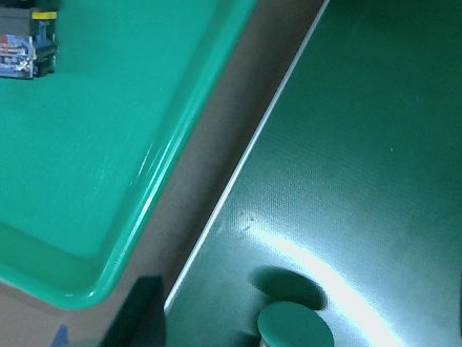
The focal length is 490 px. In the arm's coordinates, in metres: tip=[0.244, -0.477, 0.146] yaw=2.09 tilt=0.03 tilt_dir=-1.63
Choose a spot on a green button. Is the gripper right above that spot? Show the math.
Green button: at (295, 333)
Going straight down, the gripper lands at: (301, 209)
Gap right in the picture ≈ -0.004 m
Gap up in the picture ≈ -0.055 m
Picture right, in the arm's axes = (cos(yaw), sin(yaw)) = (cos(2.09), sin(2.09)) = (-0.496, 0.868)
Picture up, in the arm's axes = (-sin(yaw), cos(yaw)) = (-0.868, -0.496)
Move = gap right * picture right + gap up * picture up = -0.004 * (-0.496, 0.868) + (-0.055) * (-0.868, -0.496) = (0.050, 0.024) m
Target = tip + move = (0.244, -0.477) + (0.050, 0.024) = (0.294, -0.453) m
Distance to move = sqrt(0.050^2 + 0.024^2) = 0.055 m
Lined up (within 0.02 m)? 0.055 >= 0.02, so no
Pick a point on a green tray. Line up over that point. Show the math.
Green tray: at (55, 163)
Going straight down, the gripper lands at: (301, 209)
Gap right in the picture ≈ -0.152 m
Gap up in the picture ≈ 0.013 m
Picture right, in the arm's axes = (cos(yaw), sin(yaw)) = (cos(2.09), sin(2.09)) = (-0.496, 0.868)
Picture up, in the arm's axes = (-sin(yaw), cos(yaw)) = (-0.868, -0.496)
Move = gap right * picture right + gap up * picture up = -0.152 * (-0.496, 0.868) + 0.013 * (-0.868, -0.496) = (0.064, -0.138) m
Target = tip + move = (0.244, -0.477) + (0.064, -0.138) = (0.308, -0.615) m
Distance to move = sqrt(0.064^2 + (-0.138)^2) = 0.152 m
Lined up before moving (within 0.02 m)? 0.152 >= 0.02, so no
